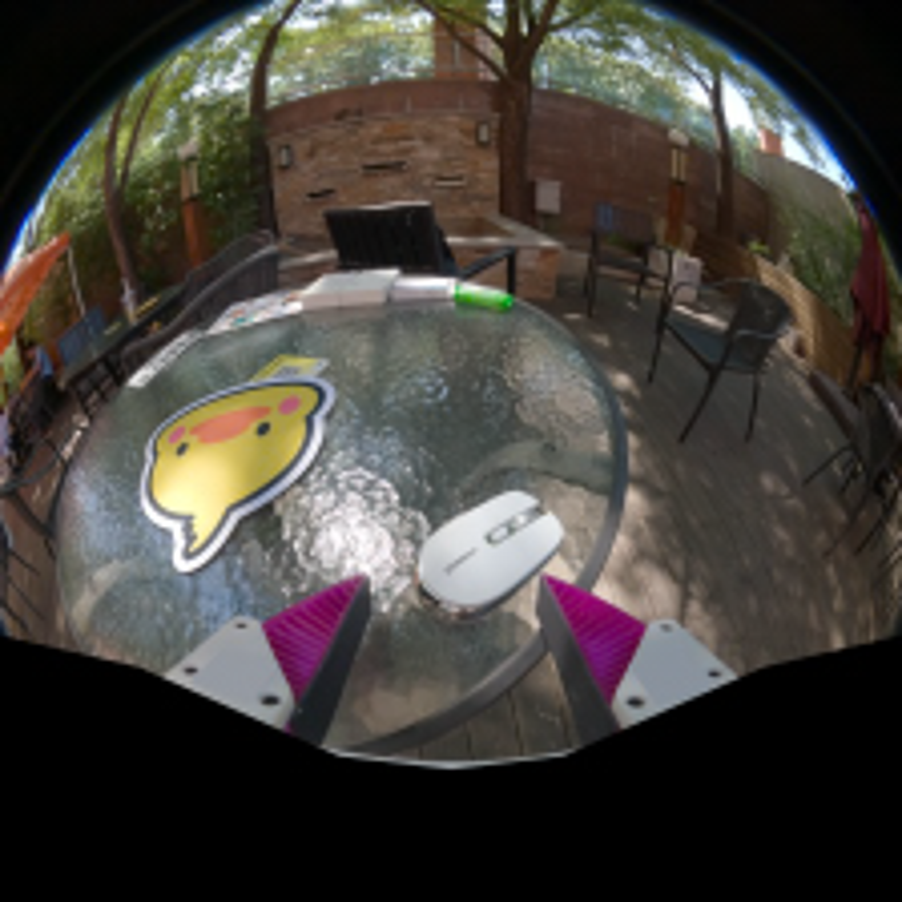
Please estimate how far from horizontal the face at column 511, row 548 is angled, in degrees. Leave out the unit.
10
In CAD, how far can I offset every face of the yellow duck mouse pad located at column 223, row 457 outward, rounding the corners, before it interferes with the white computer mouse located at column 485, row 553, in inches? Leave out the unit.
5.3
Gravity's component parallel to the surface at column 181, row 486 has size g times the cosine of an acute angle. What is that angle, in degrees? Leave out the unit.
90
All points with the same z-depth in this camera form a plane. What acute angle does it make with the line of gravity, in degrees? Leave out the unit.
44
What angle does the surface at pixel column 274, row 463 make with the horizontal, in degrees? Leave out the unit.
0
